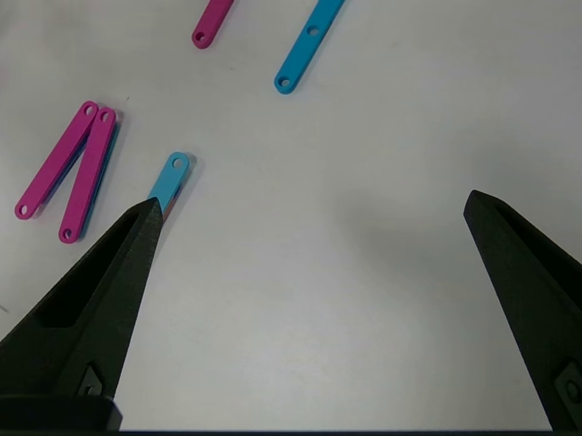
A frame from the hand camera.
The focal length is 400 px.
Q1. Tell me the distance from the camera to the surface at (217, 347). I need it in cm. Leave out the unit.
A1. 31.1

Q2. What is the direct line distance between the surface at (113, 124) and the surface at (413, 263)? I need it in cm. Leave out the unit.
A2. 28.7

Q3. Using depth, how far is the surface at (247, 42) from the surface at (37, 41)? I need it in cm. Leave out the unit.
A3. 23.5

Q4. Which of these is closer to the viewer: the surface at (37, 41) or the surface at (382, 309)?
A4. surface at (382, 309)

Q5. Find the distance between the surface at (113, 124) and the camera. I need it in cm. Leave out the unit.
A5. 35.8

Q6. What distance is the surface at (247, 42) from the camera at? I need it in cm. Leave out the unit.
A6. 35.3

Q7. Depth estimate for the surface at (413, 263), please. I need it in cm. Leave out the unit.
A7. 29.2

